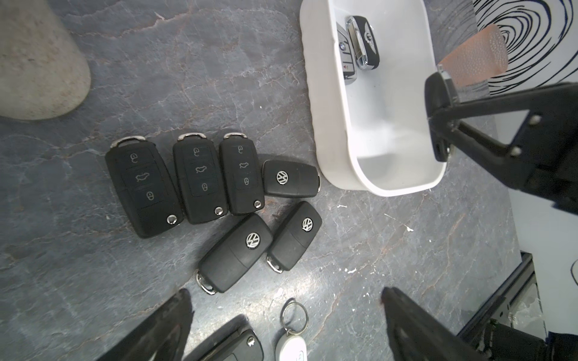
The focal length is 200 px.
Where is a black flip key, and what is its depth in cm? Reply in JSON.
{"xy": [299, 227], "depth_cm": 19.8}
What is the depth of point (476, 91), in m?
0.462
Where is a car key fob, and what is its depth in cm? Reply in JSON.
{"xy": [137, 168], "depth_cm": 14.1}
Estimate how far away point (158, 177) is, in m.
0.147
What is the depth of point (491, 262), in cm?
42.0
